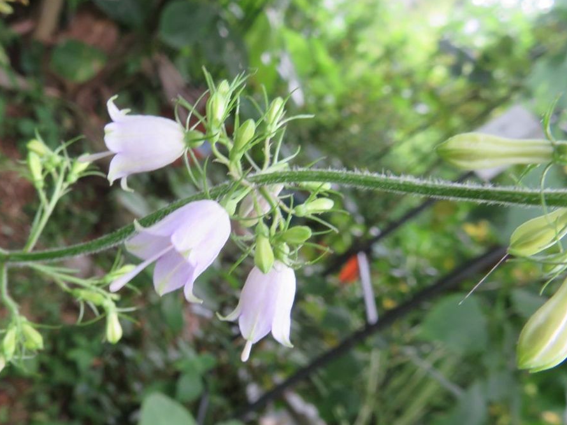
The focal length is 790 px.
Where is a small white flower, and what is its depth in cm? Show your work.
Pixel: (180, 246)
Endpoints: (111, 290), (226, 212)
Apparent size = sqrt((226 - 111)^2 + (290 - 212)^2) = 139 px
Real size ≈ 2.7 cm
Depth = focal length * real size / apparent size = 790 * 2.7 / 139 = 15.3 cm
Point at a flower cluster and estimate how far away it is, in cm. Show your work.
Pixel: (216, 216)
Endpoints: (111, 99), (288, 345)
Apparent size = sqrt((288 - 111)^2 + (345 - 99)^2) = 303 px
Real size ≈ 6.1 cm
Depth = focal length * real size / apparent size = 790 * 6.1 / 303 = 15.9 cm
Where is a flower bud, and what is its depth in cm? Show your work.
Pixel: (494, 151)
Endpoints: (435, 150), (553, 151)
Apparent size = sqrt((553 - 435)^2 + (151 - 150)^2) = 118 px
Real size ≈ 2.2 cm
Depth = focal length * real size / apparent size = 790 * 2.2 / 118 = 14.7 cm
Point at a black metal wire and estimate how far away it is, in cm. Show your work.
Pixel: (376, 326)
Endpoints: (234, 415), (505, 248)
Apparent size = sqrt((505 - 234)^2 + (415 - 248)^2) = 318 px
Real size ≈ 13.0 cm
Depth = focal length * real size / apparent size = 790 * 13.0 / 318 = 32.3 cm
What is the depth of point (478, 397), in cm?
35.5
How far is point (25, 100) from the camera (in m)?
0.461
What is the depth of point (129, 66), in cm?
45.6
